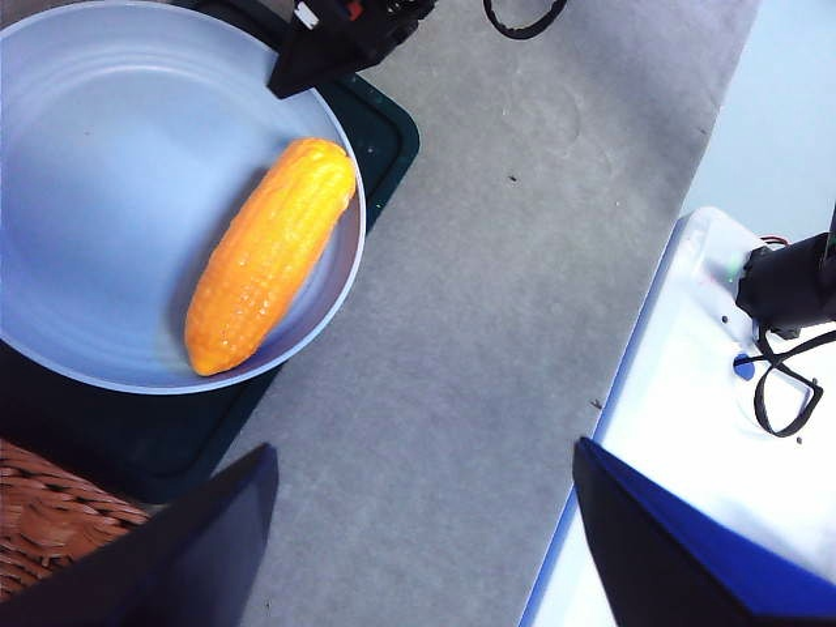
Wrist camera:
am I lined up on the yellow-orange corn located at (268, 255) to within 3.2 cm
no
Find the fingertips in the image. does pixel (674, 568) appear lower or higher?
Pixel (674, 568) is lower in the image.
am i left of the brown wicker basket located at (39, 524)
no
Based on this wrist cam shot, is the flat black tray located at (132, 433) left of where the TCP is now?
yes
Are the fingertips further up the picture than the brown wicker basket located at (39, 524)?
Yes.
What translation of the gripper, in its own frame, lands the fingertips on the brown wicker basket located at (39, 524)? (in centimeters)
Move 16.0 cm left, 9.5 cm down and 9.3 cm forward.
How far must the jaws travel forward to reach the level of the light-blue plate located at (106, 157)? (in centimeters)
22.1 cm more.
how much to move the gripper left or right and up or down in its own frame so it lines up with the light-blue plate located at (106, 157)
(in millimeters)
In the gripper's own frame, pointing the fingers straight at the light-blue plate located at (106, 157) calls for a shift of 172 mm left and 38 mm up.
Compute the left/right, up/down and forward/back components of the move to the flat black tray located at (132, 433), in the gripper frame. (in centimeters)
The fingertips will meet the flat black tray located at (132, 433) after a gripper-frame move of 14.7 cm left, 8.7 cm down and 15.1 cm forward.
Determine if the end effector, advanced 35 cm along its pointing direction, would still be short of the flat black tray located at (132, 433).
no
